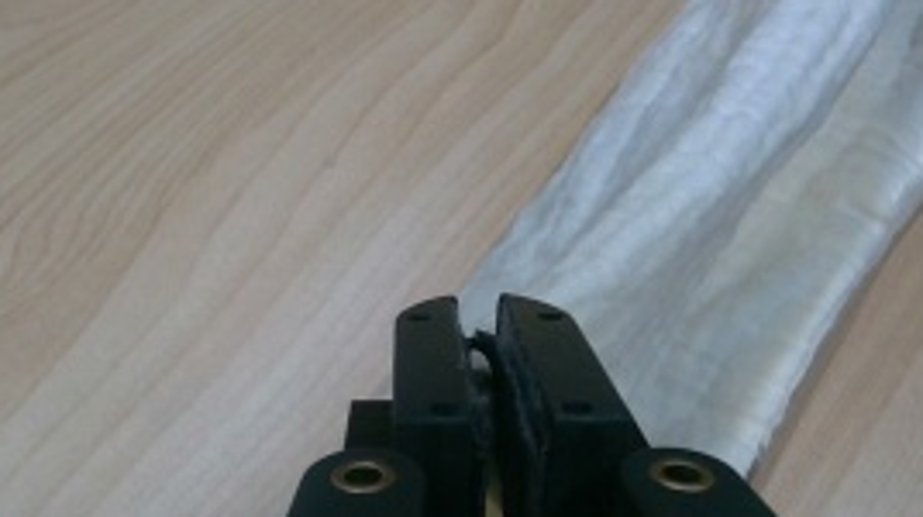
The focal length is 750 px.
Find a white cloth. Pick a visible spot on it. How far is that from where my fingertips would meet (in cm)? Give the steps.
Where the fingertips would meet: pixel (490, 385), depth ~ 11.2 cm
White cloth: pixel (731, 198), depth ~ 19.6 cm
Ahead = object depth - fingertip depth = 19.6 - 11.2 = 8.4 cm
Right of the fingertips ~ 7.1 cm
Down from the fingertips ~ -4.8 cm
Total distance = sqrt(ahead**2 + right**2 + down**2) = sqrt(8.4**2 + 7.1**2 + (-4.8)**2) = 12.0 cm
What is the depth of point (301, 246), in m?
0.195
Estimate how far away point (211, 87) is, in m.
0.224
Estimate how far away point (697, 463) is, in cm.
7.7
